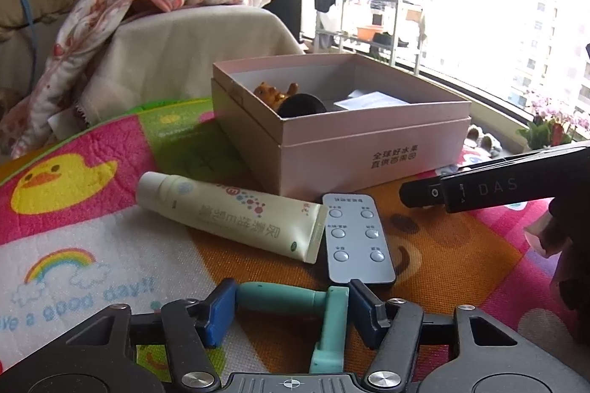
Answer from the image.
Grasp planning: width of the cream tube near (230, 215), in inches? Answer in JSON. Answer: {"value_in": 1.3}
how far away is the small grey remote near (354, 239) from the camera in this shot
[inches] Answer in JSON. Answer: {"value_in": 7.4}
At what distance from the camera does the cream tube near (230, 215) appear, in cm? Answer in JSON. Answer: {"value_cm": 18.8}
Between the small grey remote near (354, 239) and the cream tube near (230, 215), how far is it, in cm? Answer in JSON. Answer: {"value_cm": 7.6}
